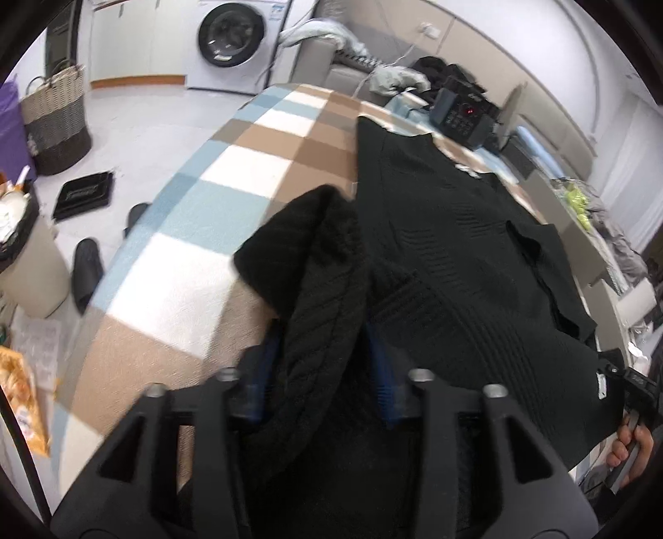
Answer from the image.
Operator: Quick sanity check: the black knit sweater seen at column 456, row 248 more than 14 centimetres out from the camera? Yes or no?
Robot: yes
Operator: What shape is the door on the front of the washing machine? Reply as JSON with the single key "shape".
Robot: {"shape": "round"}
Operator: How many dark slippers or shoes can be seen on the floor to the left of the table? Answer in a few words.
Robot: Two
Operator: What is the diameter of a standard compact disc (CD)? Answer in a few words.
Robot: 12 centimetres
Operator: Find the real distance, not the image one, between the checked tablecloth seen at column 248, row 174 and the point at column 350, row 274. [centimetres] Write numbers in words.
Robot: seventeen centimetres
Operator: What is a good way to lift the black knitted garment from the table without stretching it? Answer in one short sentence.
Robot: Grip a thick, folded part of the fabric gently and lift it slowly without tugging.
